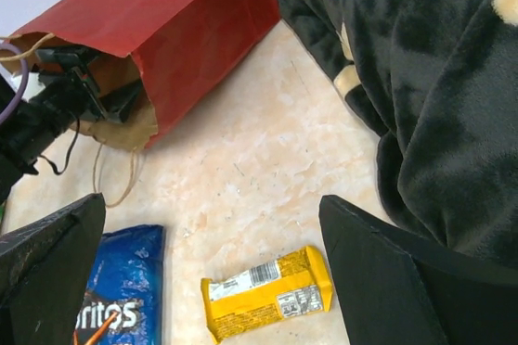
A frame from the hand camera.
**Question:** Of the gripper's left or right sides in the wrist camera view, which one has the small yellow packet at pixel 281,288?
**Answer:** Right

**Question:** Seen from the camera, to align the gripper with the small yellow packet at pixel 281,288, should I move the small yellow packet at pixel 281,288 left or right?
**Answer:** Left

